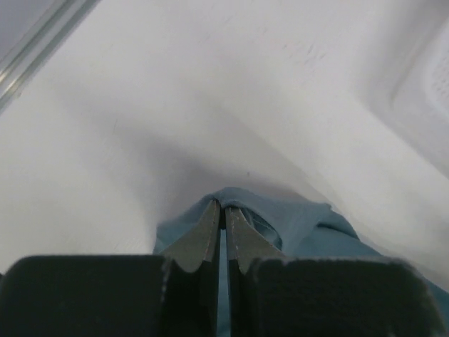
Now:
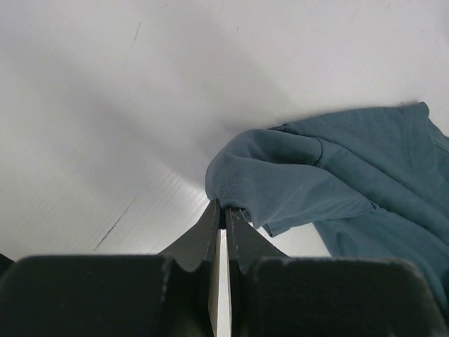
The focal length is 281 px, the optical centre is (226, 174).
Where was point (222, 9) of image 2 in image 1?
[171, 115]
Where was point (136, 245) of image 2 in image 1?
hidden
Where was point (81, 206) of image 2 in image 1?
hidden
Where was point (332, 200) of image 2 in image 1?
hidden
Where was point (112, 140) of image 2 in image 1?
[99, 212]
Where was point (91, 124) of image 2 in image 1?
[84, 202]
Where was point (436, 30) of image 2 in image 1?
[339, 106]
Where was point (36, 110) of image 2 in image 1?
[49, 197]
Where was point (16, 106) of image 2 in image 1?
[36, 195]
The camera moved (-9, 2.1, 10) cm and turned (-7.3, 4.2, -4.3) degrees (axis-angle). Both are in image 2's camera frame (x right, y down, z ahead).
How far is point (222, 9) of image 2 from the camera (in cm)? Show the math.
Match in image 1: (171, 115)
Lens distortion: small
Without the rotation = (171, 115) rotated by (7.3, -4.2, 4.3) degrees = (153, 70)
Disparity in x = 153 - 222 = -69 px
Pixels from centre = 153 - 226 = -73 px
Depth = (focal length * move right - pixels from centre * move ahead) / disparity = (281 * (-9) - (-73) * 10) / (-69) = (-2529 - (-730)) / (-69) = -1799 / (-69) = 26.1 cm
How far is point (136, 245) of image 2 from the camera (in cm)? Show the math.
Match in image 1: hidden, so can't triangulate
Estimated depth: about 25.1 cm
